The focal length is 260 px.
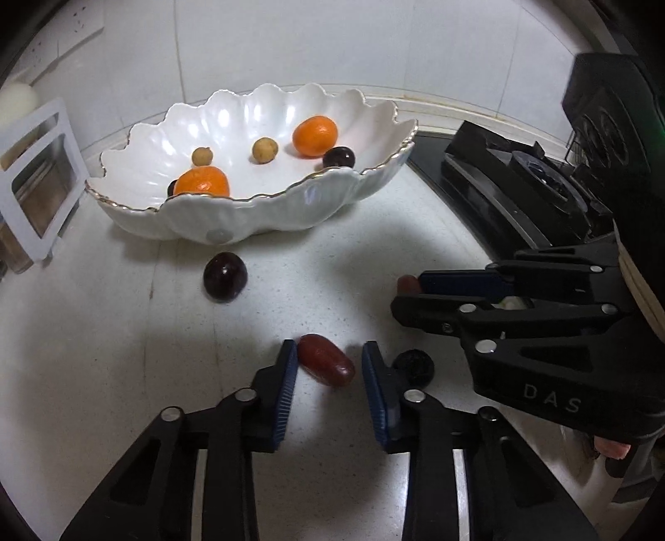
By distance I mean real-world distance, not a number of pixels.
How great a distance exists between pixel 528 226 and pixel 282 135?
28.8 centimetres

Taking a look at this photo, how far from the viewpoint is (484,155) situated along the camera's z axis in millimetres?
209

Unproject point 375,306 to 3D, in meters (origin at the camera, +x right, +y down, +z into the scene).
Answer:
(0.027, 0.014, 0.149)

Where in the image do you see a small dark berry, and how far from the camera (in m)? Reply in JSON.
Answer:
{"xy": [414, 366], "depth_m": 0.116}

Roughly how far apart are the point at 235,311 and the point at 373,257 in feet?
0.316

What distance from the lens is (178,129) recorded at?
218 mm

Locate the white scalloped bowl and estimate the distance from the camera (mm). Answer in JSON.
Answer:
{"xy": [291, 208], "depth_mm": 119}

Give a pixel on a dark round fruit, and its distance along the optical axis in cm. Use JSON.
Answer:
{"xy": [225, 276], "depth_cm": 13.3}

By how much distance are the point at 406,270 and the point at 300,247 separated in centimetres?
7.4

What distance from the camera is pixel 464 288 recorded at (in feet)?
0.414

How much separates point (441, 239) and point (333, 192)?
4.32 inches

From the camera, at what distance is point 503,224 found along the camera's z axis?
0.203 meters

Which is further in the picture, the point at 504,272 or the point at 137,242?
the point at 137,242

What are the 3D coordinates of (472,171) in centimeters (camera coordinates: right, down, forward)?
(16.0, -12.4, 23.4)

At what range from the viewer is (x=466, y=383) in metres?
0.121

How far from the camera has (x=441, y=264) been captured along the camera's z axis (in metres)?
0.172

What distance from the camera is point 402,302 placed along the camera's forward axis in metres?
0.129

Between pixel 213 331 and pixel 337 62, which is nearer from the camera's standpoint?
pixel 213 331

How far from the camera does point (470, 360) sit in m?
0.074

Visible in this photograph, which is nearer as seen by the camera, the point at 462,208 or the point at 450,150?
the point at 462,208
